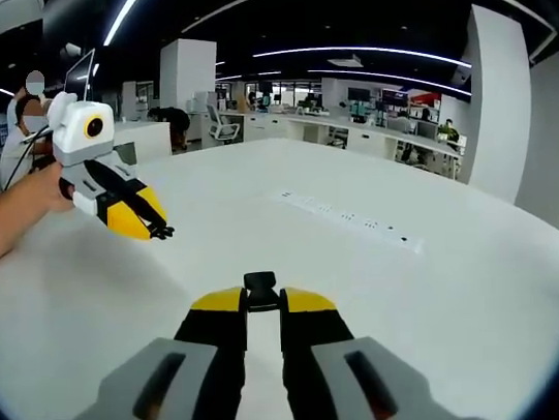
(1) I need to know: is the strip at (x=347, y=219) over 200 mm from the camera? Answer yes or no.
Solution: yes
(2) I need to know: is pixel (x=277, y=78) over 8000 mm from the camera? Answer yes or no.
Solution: no
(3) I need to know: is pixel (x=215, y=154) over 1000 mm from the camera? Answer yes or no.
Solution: no
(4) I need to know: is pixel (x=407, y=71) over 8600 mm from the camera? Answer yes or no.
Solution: no
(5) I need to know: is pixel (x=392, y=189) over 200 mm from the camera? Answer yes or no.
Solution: yes
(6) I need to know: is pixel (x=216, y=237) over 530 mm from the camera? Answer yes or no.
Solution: no
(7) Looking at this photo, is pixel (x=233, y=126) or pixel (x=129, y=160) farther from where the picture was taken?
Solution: Farther: pixel (x=233, y=126)
